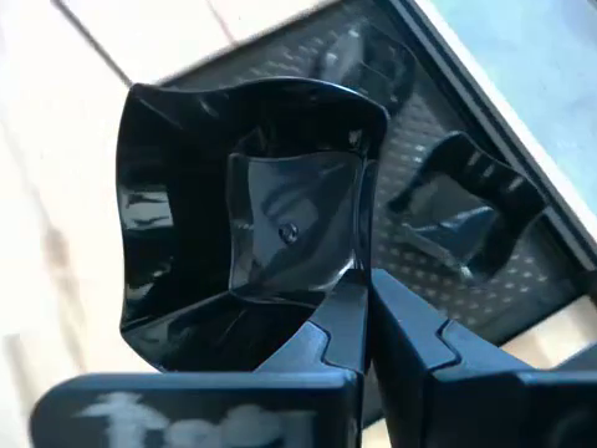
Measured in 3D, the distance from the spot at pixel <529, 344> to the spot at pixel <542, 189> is 4.5 inches.
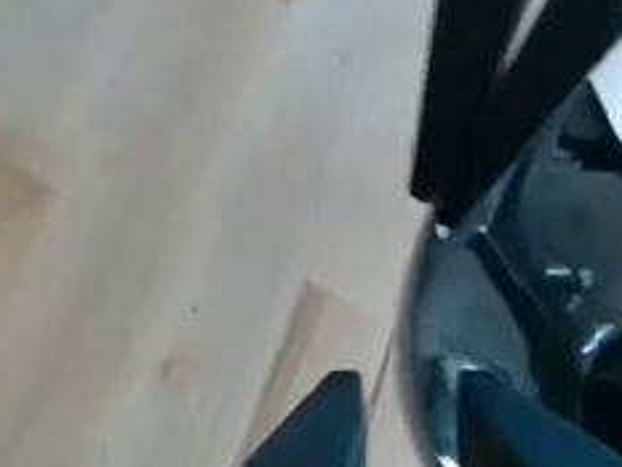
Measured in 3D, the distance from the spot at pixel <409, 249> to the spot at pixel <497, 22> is 8.0 inches.
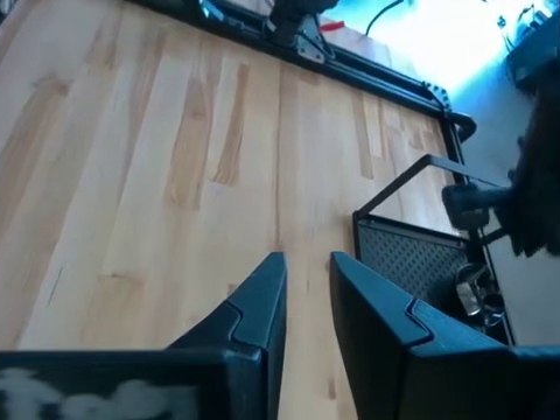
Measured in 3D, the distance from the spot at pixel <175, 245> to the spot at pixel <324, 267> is 7.4 inches.
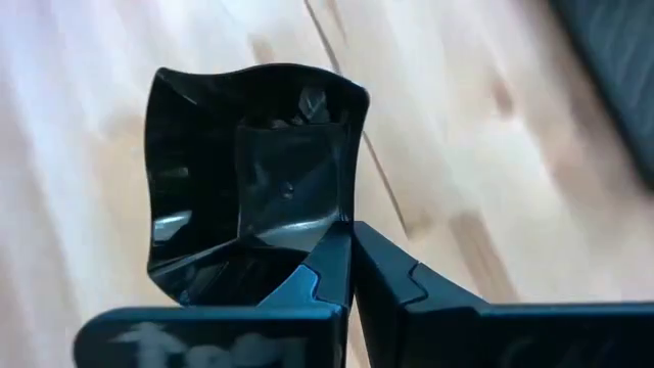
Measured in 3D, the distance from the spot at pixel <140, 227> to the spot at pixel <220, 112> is 5.4 inches.
